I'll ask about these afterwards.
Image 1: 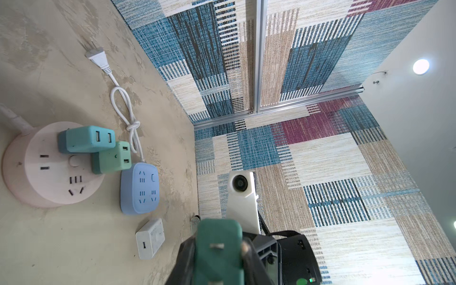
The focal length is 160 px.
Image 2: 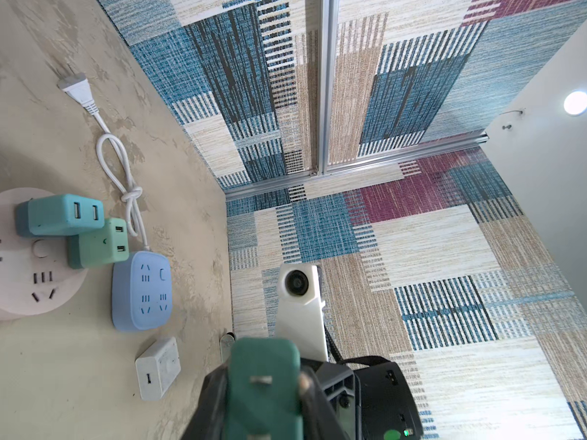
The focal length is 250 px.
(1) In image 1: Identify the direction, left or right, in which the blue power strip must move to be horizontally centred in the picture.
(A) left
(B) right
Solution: B
